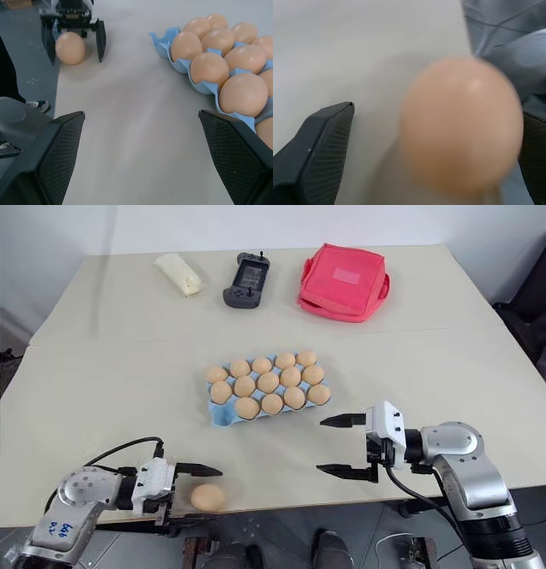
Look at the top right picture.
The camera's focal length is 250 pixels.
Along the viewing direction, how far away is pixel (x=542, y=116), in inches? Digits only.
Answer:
3.1
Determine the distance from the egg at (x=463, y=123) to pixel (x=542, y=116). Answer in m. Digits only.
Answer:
0.029
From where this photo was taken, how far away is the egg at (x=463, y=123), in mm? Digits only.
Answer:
70
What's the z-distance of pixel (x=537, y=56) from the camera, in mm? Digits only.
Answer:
336
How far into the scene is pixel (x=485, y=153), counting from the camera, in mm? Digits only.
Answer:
69
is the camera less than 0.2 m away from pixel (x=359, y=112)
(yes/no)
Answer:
yes
